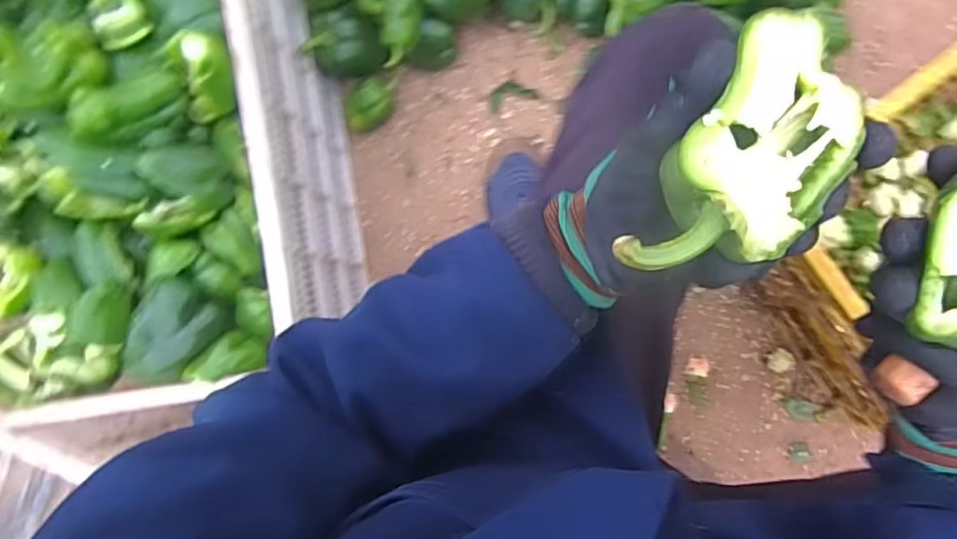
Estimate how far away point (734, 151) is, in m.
0.235
